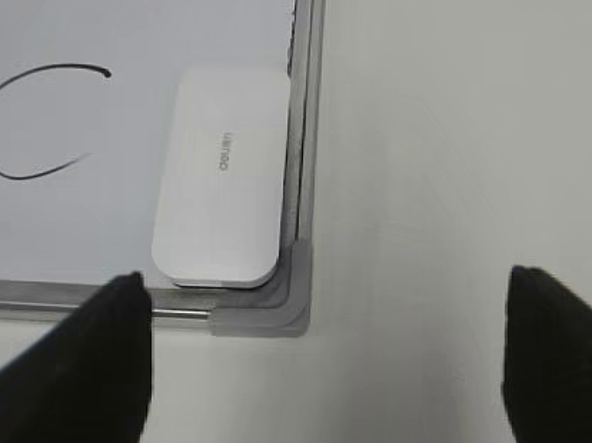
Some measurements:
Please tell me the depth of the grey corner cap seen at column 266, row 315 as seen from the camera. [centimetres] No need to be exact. 34 centimetres
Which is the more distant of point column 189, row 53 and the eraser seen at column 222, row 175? point column 189, row 53
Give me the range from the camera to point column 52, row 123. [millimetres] 405 millimetres
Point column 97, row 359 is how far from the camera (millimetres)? 96 millimetres
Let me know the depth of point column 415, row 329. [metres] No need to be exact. 0.36 metres
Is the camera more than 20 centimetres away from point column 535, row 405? no
